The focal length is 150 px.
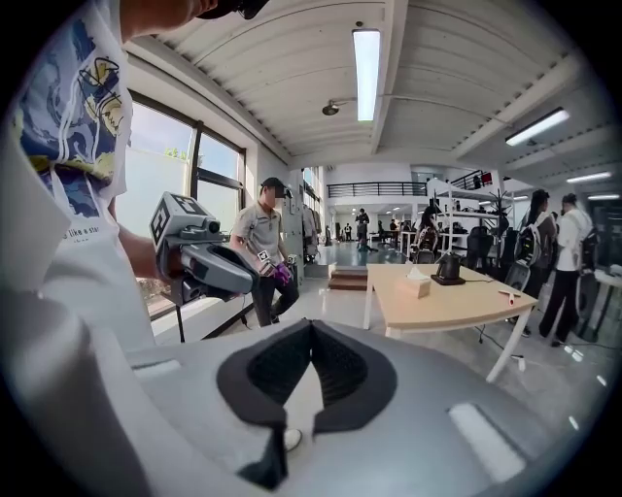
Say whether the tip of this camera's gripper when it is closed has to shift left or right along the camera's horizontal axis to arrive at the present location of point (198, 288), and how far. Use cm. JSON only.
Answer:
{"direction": "left", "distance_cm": 16.6}

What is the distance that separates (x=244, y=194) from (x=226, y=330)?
1980 mm

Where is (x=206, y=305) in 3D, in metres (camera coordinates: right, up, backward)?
(-1.176, -0.636, -1.361)

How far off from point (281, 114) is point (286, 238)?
74.23 inches

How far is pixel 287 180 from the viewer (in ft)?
10.386

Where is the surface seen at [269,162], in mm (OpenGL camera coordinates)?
(-791, 1572, -2422)

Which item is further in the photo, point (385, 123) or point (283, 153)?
point (283, 153)

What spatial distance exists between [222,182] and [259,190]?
57.2 cm

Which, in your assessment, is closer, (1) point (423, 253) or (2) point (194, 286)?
(2) point (194, 286)

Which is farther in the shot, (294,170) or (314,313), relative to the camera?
(294,170)

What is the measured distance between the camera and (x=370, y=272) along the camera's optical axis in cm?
119.9

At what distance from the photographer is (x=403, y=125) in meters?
1.814

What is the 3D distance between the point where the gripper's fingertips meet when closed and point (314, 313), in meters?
2.018

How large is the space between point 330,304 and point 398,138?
3294 mm

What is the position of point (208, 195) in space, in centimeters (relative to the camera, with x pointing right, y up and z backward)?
(-135.1, 68.1, -161.3)

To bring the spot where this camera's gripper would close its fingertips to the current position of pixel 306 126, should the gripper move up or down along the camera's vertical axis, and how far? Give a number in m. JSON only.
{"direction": "up", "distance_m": 2.079}

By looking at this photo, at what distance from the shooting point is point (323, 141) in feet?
8.254

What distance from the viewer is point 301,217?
9.669 ft

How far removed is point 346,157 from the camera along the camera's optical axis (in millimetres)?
2711

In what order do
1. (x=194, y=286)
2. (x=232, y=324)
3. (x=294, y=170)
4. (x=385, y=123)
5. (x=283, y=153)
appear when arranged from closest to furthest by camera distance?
(x=194, y=286), (x=232, y=324), (x=385, y=123), (x=283, y=153), (x=294, y=170)

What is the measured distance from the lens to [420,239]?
2370 mm

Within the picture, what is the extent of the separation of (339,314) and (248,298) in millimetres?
1307

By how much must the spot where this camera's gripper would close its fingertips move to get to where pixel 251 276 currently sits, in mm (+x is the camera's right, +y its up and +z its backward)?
(-67, 19, -61)

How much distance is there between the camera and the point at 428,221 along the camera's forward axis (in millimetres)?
2273

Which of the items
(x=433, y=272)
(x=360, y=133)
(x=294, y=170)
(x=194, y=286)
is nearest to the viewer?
(x=194, y=286)

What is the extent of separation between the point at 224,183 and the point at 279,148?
1398 millimetres

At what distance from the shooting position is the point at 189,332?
1085 mm
